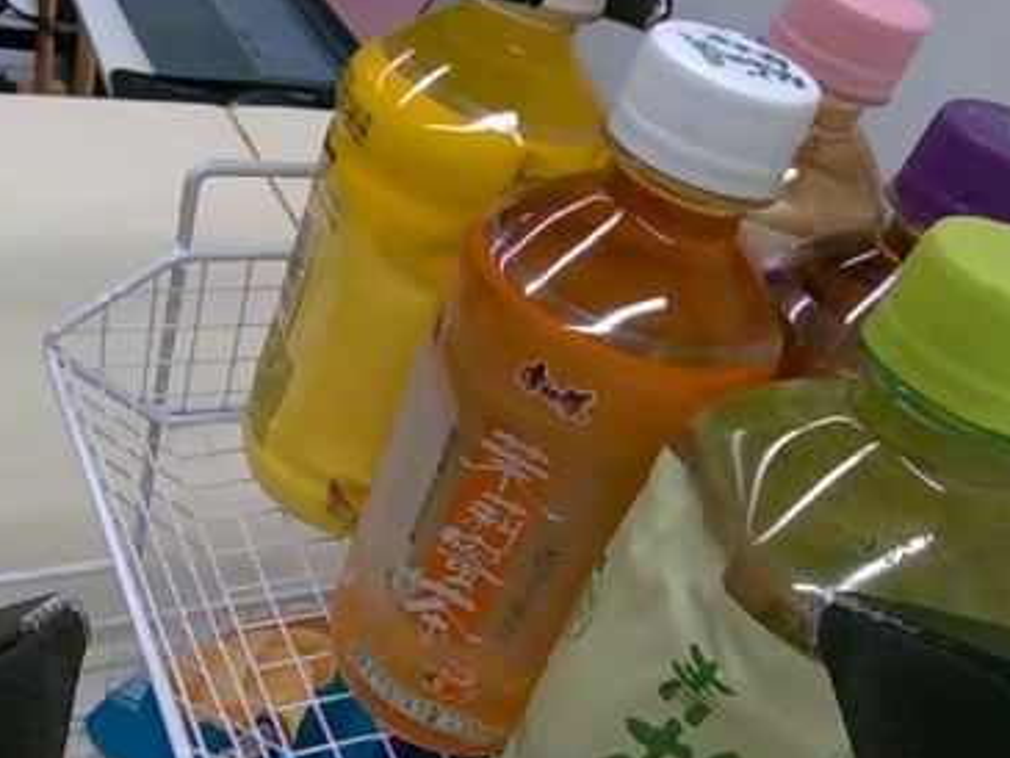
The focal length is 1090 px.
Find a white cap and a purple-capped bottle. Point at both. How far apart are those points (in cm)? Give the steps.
White cap: at (712, 109), depth ≈ 17.8 cm
Purple-capped bottle: at (989, 161), depth ≈ 19.6 cm
Offset in the image plane ≈ 5.7 cm
Depth offset = 19.6 - 17.8 = 1.8 cm
Distance = √(offset in the image plane² + depth offset²) = √(5.7² + 1.8²) = 6.0 cm
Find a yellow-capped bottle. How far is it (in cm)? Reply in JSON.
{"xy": [466, 106], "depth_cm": 23.4}
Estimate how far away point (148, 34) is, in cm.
119.7
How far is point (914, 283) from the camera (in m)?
0.153
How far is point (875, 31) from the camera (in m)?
0.240
